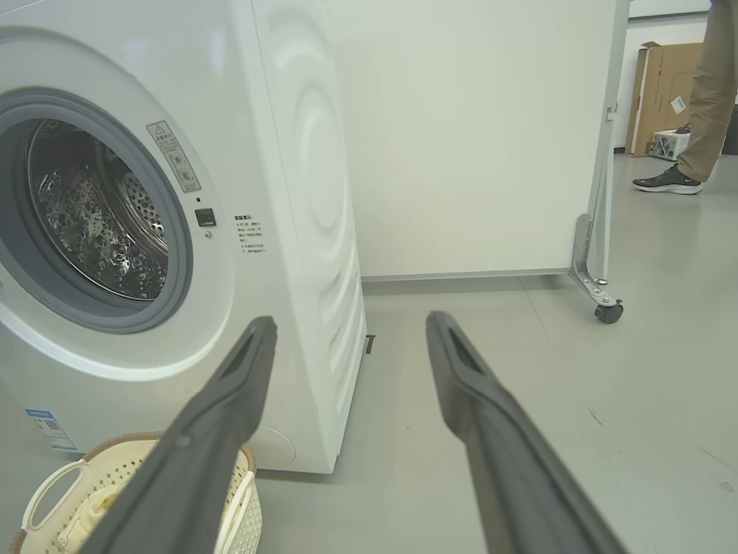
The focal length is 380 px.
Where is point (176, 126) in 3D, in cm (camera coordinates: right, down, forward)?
(-21.0, -16.4, 40.5)

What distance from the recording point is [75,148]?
0.589 metres

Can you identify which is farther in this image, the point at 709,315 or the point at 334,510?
the point at 709,315

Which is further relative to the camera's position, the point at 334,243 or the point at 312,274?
the point at 334,243

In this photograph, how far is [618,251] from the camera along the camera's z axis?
52.44 inches

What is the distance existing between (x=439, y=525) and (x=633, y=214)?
160.1cm

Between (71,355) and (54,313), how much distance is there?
0.254ft

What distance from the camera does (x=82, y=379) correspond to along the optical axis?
0.596 m

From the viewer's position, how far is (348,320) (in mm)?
778

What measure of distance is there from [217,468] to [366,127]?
1.009 metres

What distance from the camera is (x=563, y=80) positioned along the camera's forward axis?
903mm

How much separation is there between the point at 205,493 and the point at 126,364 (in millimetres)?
644

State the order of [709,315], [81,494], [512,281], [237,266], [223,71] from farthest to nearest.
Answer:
[512,281] > [709,315] > [81,494] > [237,266] > [223,71]

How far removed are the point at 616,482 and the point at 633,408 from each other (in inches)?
7.19

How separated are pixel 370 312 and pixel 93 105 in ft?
2.767

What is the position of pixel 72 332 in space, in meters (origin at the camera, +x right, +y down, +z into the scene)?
(-0.469, 0.087, 0.577)

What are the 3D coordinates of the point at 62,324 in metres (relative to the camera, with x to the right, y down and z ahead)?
(-0.482, 0.075, 0.571)

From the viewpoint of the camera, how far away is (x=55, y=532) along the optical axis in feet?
1.574

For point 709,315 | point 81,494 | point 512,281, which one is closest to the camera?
point 81,494

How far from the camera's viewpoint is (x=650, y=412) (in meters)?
0.712

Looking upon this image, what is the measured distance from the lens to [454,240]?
1.102 m

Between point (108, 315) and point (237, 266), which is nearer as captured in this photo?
point (237, 266)

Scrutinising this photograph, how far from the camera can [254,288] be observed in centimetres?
46.9
